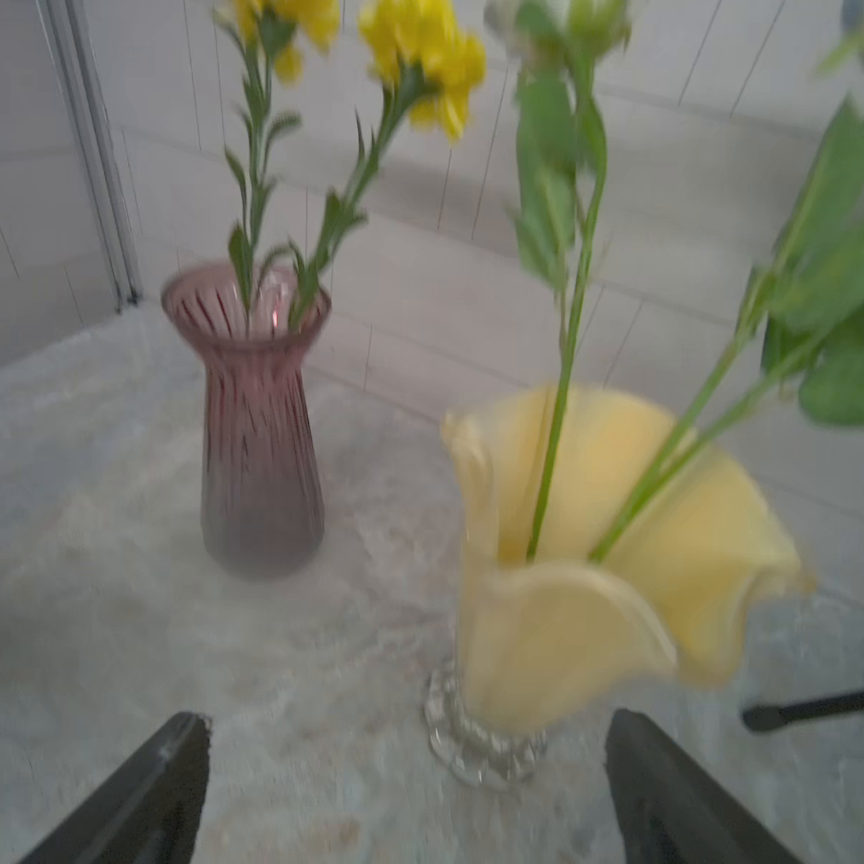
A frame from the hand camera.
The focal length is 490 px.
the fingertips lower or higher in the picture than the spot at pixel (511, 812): higher
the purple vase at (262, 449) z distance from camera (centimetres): 36.0
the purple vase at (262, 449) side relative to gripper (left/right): left
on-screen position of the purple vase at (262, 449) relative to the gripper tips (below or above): above
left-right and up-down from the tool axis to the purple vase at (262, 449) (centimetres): 11.2 left; 7.5 down
